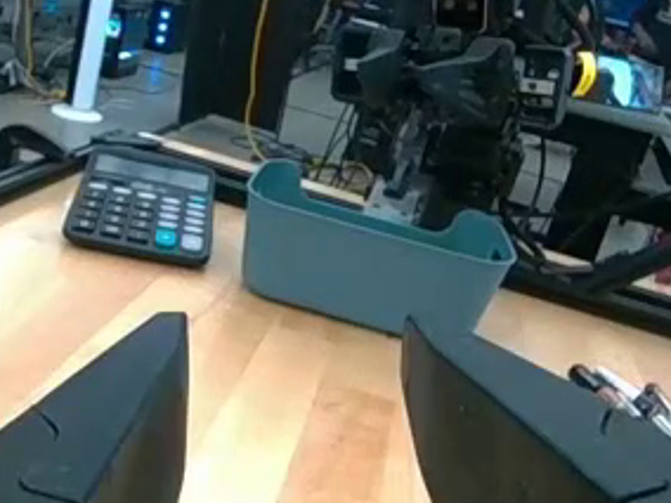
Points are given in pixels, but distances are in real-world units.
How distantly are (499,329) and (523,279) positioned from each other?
0.12 metres

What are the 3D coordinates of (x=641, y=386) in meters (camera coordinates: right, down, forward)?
(0.234, 0.104, 0.632)

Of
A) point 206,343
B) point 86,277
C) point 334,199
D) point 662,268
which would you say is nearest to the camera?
point 206,343

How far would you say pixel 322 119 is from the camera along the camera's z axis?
5.32 m

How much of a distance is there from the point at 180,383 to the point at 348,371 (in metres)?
0.43

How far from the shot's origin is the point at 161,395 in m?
0.08

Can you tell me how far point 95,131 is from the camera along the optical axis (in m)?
4.27

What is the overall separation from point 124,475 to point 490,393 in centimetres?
3.9

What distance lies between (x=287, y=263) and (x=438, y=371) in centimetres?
46.0

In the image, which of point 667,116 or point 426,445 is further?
point 667,116

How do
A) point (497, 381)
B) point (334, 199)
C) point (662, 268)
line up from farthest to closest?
point (334, 199) → point (662, 268) → point (497, 381)

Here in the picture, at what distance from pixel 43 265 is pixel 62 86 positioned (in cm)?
496.3

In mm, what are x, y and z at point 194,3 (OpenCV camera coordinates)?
(-921, -1621, 4863)

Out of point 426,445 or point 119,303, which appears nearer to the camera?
point 426,445

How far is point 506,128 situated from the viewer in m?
0.74

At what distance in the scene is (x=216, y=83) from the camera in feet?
16.58

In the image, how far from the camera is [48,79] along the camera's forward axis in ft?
16.58

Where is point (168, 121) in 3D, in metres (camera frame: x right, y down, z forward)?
(-1.088, -0.845, 4.864)

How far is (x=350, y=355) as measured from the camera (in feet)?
1.79

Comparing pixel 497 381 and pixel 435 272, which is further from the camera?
pixel 435 272

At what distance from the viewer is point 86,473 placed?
0.200 ft

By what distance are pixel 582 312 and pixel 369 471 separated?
405 millimetres

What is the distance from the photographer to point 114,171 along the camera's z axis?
681 millimetres
